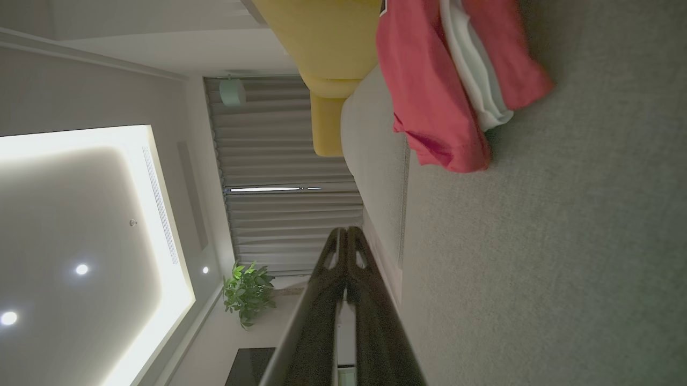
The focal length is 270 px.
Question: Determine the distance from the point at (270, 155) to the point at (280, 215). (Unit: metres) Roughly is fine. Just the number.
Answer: 0.89

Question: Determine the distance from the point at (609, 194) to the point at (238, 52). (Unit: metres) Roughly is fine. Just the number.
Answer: 2.49

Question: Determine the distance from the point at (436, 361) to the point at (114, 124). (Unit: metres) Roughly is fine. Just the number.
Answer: 2.96

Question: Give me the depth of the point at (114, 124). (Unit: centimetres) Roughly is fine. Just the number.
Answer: 219

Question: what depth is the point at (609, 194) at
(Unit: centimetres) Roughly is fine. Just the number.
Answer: 11

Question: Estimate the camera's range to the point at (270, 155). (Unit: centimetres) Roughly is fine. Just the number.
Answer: 361

